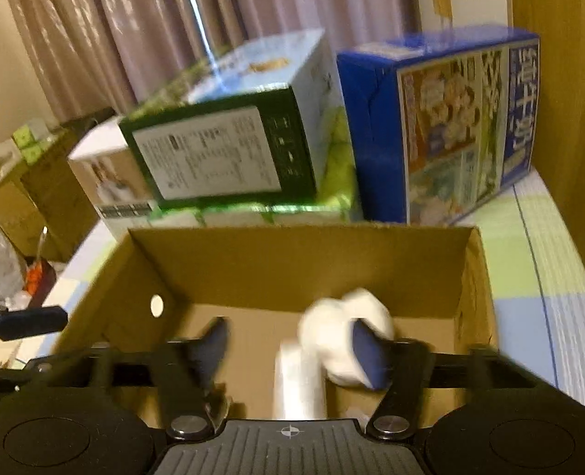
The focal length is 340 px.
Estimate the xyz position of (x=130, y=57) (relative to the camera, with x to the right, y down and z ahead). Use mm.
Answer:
(-706, -791, 1245)

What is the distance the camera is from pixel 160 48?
1.245 meters

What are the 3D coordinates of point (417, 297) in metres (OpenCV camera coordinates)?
(0.117, 0.056, 0.306)

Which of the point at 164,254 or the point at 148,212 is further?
the point at 148,212

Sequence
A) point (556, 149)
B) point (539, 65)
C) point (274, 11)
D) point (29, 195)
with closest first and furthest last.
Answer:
point (539, 65) < point (556, 149) < point (29, 195) < point (274, 11)

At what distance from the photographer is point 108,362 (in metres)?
0.077

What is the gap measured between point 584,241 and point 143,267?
0.847 m

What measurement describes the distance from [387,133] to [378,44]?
10.1 centimetres

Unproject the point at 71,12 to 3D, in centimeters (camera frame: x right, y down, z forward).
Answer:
(-101.5, -104.6, 109.1)

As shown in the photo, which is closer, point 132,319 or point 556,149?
point 132,319

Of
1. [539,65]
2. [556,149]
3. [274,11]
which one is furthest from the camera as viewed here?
[274,11]

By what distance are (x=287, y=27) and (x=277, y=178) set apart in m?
1.074

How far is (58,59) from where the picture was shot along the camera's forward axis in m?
1.315

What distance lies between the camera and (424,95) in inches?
11.30

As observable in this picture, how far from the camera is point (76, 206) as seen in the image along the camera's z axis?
1.143 m

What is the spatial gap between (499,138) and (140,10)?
1.419 metres

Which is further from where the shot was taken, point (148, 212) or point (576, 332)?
point (148, 212)

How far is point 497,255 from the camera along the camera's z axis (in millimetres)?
364

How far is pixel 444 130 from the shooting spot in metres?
0.321

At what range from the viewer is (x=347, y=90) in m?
0.336

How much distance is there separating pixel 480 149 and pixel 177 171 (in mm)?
354

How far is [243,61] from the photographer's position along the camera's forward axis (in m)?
0.378

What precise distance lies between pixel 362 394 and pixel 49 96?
1998mm
